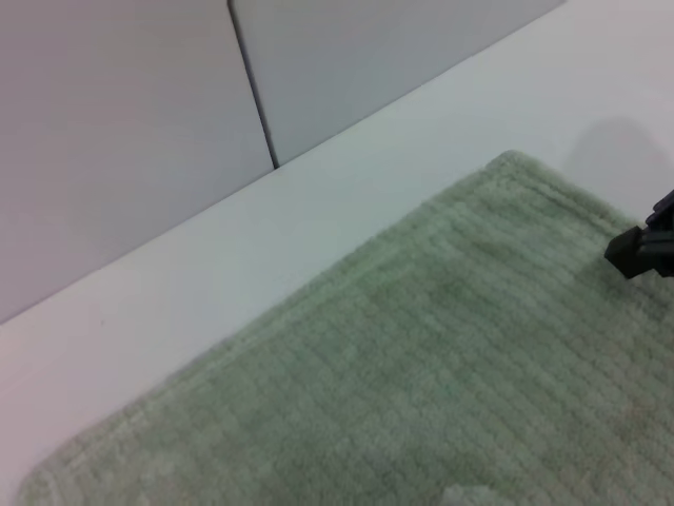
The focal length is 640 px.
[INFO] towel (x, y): (442,378)
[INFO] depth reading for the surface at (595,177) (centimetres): 40.1
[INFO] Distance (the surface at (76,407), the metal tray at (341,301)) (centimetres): Not in this picture.
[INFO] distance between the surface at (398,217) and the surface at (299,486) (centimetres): 17.7
